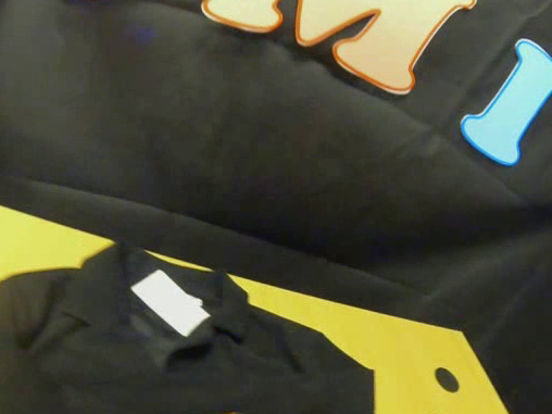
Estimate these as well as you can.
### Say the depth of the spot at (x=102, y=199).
~54.6 cm

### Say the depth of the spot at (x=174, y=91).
~47.6 cm

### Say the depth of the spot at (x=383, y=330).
~49.0 cm

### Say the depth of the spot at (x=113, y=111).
~47.5 cm

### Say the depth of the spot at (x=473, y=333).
~73.6 cm

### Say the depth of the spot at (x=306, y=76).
~48.3 cm

